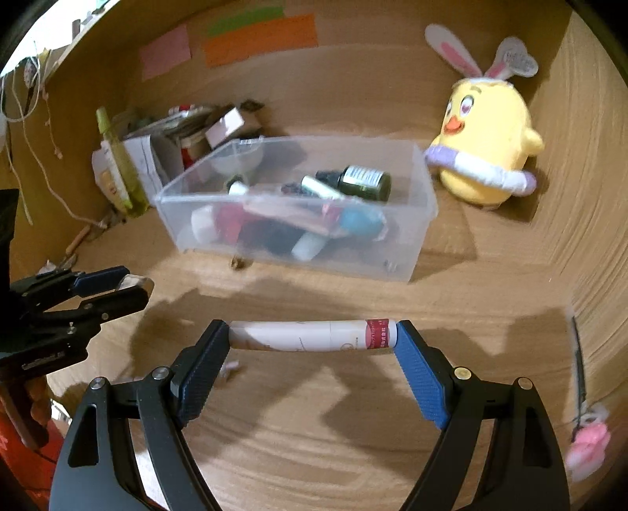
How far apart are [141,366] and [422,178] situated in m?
0.289

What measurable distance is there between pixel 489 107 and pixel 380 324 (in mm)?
271

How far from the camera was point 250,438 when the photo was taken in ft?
0.388

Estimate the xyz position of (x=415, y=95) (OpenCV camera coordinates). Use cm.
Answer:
(16.8, -26.3, 29.1)

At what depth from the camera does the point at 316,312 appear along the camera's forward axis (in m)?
0.185

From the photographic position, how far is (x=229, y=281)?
220 mm

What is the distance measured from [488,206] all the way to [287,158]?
0.922 ft

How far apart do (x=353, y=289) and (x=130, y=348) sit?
211mm

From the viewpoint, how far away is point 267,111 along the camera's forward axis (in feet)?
1.203

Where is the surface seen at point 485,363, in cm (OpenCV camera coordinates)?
(12.8, 7.4, 13.0)

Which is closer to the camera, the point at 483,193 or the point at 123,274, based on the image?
the point at 123,274

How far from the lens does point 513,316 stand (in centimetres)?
15.0

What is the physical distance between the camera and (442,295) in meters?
0.181

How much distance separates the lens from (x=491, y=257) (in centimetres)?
20.2

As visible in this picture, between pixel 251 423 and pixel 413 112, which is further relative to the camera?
pixel 413 112

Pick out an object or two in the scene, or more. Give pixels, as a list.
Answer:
- red band (377,334)

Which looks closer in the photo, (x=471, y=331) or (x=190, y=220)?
(x=471, y=331)

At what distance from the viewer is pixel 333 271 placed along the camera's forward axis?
0.702 ft
